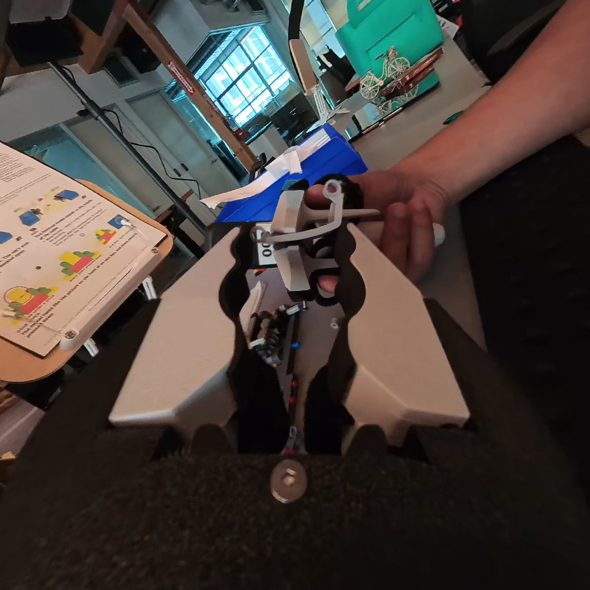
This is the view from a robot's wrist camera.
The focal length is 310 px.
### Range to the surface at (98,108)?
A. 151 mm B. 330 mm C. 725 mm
C. 725 mm

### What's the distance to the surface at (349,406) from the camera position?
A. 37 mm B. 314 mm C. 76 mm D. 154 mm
C. 76 mm

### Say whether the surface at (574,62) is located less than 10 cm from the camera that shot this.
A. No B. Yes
A. No

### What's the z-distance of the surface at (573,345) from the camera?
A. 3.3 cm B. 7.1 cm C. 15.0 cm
C. 15.0 cm

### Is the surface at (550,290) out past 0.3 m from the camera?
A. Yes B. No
B. No

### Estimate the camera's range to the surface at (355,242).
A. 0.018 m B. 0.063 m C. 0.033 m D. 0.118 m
D. 0.118 m

